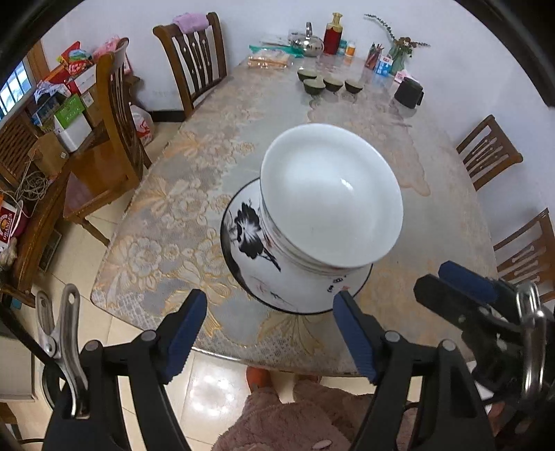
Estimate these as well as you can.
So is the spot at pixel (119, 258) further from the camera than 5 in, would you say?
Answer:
yes
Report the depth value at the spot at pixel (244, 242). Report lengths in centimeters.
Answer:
24.2 cm
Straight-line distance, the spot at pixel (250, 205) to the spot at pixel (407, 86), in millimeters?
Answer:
746 mm
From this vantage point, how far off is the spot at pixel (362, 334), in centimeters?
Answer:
7.6 cm
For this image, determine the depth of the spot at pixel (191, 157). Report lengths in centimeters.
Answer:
33.6 cm
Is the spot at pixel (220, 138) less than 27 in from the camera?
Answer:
yes
